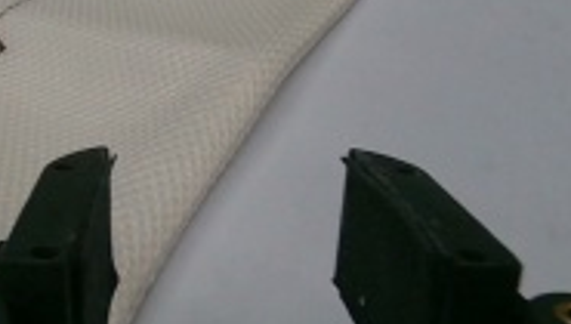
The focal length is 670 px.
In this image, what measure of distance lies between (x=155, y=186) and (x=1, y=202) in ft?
0.162

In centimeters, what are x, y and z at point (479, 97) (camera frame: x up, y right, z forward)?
(2.3, 6.8, 25.8)

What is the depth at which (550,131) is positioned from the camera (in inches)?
9.74

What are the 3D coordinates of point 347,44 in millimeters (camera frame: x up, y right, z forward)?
(47, 23, 276)

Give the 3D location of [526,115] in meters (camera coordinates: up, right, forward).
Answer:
(0.016, 0.082, 0.252)

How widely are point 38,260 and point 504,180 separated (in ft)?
0.608

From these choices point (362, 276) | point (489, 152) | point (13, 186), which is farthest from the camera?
point (489, 152)

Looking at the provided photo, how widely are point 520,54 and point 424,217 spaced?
0.682 ft

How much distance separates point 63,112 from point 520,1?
195mm

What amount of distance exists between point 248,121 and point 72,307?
0.532ft

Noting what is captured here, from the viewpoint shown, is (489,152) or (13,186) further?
(489,152)

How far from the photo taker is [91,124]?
231 millimetres

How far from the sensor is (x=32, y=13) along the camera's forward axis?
0.279 metres

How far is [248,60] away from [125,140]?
0.187 feet

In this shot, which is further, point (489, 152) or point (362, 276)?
point (489, 152)

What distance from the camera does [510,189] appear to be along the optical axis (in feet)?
0.746

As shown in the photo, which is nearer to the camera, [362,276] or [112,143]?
[362,276]

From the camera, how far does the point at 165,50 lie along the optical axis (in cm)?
26.0

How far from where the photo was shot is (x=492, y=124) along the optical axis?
0.248 meters

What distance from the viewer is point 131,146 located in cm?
22.2

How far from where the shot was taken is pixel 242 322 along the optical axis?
0.186 m

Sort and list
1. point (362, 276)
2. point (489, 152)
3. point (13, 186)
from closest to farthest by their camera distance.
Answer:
point (362, 276) < point (13, 186) < point (489, 152)

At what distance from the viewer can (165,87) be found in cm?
24.4
